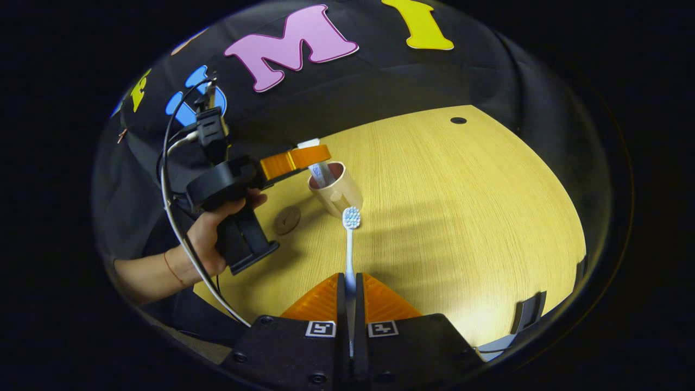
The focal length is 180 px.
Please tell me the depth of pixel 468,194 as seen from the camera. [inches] Maybe 9.8 in.
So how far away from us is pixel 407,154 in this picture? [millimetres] 382 mm, roughly.
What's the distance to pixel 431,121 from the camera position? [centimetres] Approximately 43.3 cm.
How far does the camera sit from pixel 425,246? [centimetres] Its depth is about 23.2 cm.
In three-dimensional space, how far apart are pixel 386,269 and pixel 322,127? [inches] Straight line: 22.8 in.
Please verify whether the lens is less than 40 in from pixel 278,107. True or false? true
